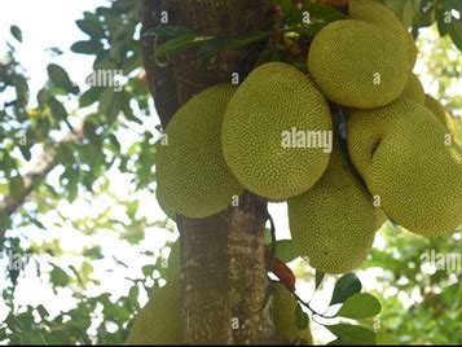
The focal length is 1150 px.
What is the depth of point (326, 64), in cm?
257.4
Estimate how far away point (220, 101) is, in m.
2.593
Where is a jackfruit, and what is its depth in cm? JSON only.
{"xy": [412, 167], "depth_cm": 253.6}
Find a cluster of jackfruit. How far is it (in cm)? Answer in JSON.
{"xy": [317, 153], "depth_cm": 251.7}
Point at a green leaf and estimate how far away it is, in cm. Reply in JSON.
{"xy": [352, 334], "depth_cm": 269.3}
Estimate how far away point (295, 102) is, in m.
2.534
